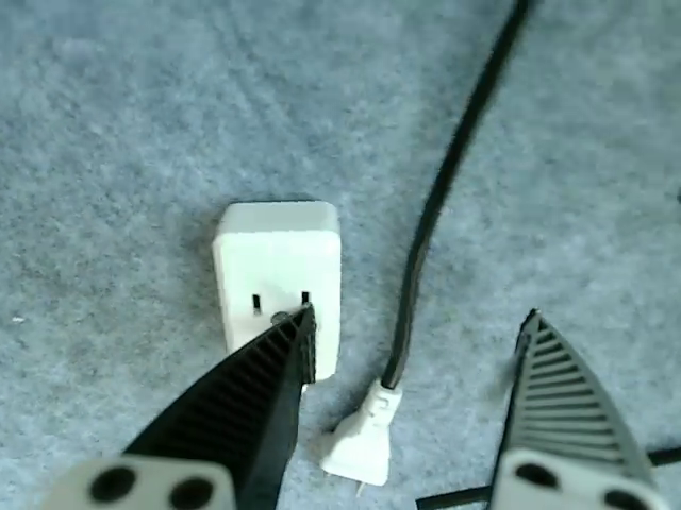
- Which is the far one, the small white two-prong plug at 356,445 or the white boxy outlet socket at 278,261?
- The small white two-prong plug is the farther one.
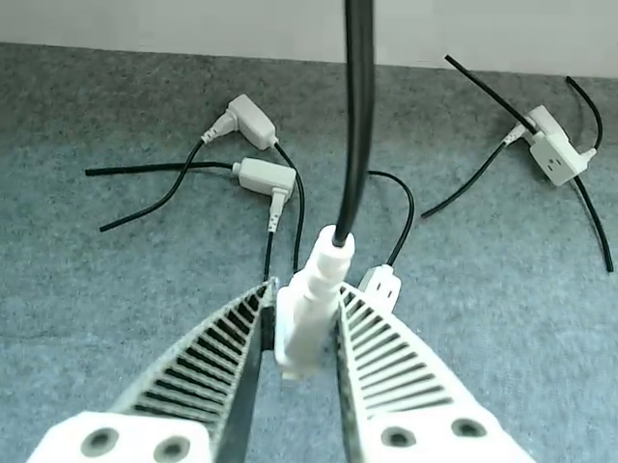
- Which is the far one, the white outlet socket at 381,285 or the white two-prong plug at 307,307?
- The white outlet socket is the farther one.
